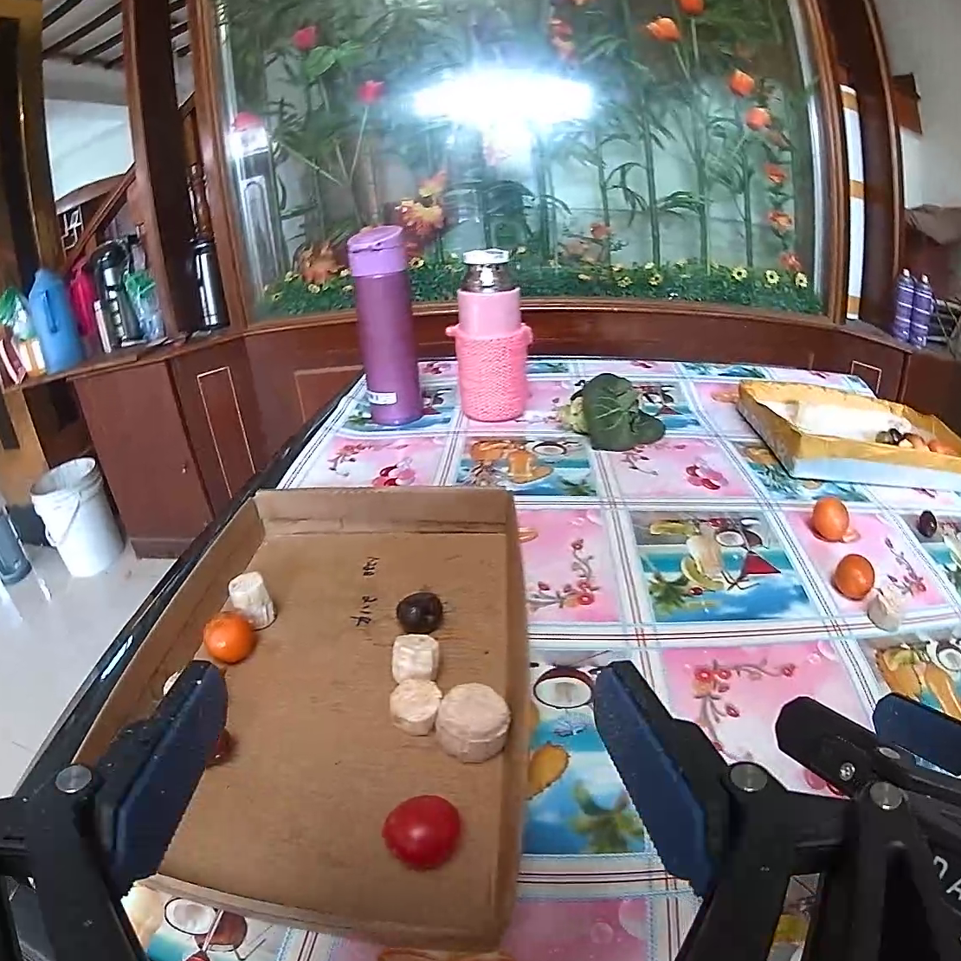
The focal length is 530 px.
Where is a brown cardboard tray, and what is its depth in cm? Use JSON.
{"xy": [276, 837], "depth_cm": 20.5}
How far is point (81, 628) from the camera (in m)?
1.496
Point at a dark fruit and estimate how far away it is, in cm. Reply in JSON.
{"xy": [421, 610], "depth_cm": 30.4}
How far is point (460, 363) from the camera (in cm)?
56.6
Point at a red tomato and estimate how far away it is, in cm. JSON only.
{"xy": [421, 829], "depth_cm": 18.3}
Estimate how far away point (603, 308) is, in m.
1.259
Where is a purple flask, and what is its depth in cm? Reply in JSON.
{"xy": [372, 251], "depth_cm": 50.5}
